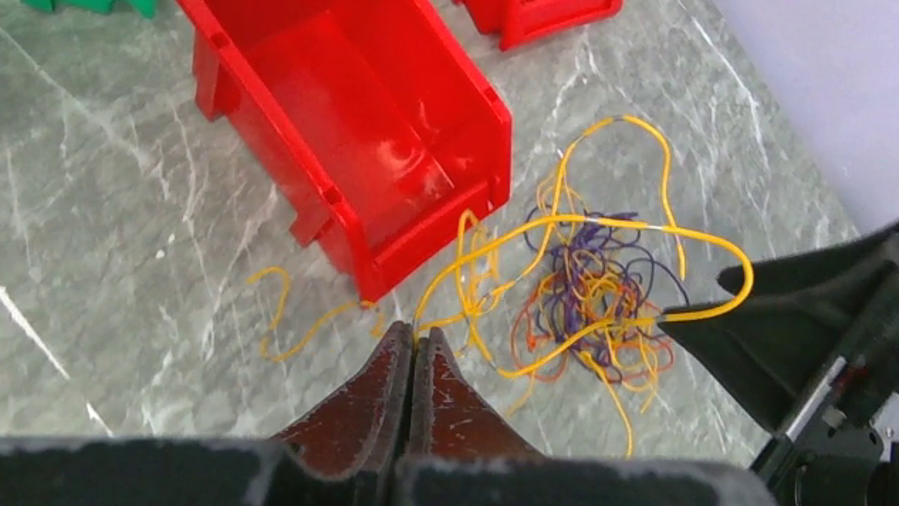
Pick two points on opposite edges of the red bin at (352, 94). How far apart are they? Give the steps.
Real size ≈ 12.7 cm
Edges: (255, 154), (441, 21)
Size in the image = √((441 - 255)² + (154 - 21)²) = 229 px
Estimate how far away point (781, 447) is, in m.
0.483
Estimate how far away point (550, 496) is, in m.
0.033
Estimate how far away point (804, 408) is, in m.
0.263
